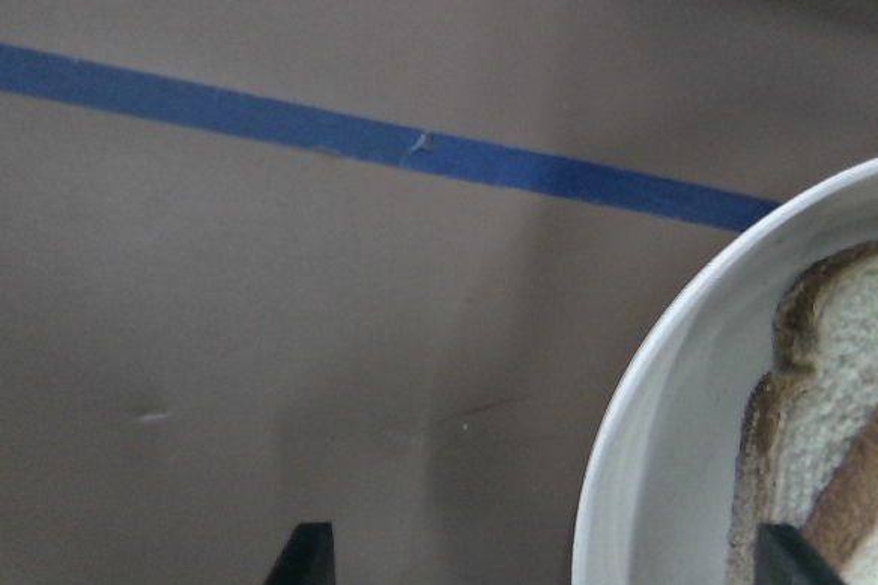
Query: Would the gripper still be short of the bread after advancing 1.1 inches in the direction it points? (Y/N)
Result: N
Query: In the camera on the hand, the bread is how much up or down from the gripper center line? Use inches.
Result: 0.5 up
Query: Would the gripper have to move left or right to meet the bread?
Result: right
